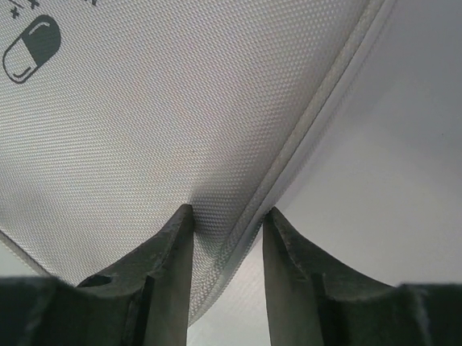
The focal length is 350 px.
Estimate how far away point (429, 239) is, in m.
0.196
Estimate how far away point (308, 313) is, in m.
0.065
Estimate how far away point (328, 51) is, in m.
0.117
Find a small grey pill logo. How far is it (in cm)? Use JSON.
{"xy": [35, 47], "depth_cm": 15.5}
